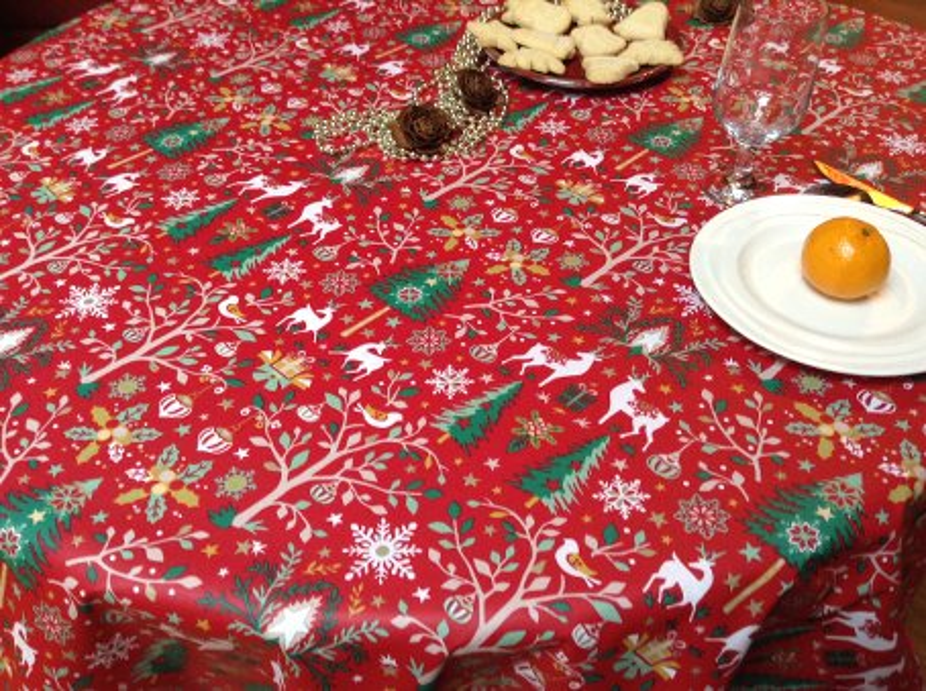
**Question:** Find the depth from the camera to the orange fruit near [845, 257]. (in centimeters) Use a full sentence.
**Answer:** Relative to the camera, the orange fruit near [845, 257] sits at a depth of 111.7 cm.

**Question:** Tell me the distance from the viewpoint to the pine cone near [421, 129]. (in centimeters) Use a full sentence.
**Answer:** The range from the camera to the pine cone near [421, 129] is 128.5 cm.

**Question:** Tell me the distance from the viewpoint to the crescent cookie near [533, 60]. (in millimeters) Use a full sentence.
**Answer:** Relative to the camera, the crescent cookie near [533, 60] sits at a depth of 1402 mm.

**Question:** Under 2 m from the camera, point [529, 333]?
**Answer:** yes

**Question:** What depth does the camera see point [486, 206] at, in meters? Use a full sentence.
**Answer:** The camera sees point [486, 206] at a depth of 1.251 m.

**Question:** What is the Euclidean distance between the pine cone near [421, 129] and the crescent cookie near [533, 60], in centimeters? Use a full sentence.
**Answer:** As the crow flies, the pine cone near [421, 129] to the crescent cookie near [533, 60] is 18.0 cm.

